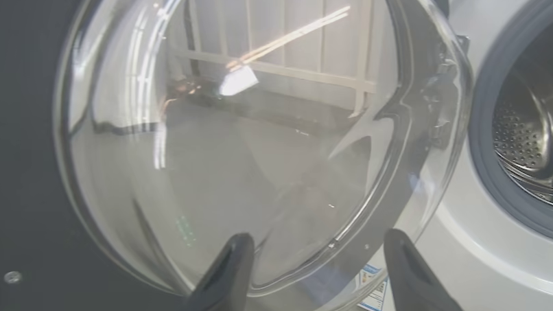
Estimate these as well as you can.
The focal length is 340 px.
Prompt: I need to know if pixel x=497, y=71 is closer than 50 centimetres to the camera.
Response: Yes.

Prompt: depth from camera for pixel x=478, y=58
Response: 35.8 centimetres.

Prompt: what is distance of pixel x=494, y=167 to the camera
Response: 40.1 centimetres.

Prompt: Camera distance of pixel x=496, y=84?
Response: 36.4 centimetres.

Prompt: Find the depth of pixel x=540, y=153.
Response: 38.9 centimetres.

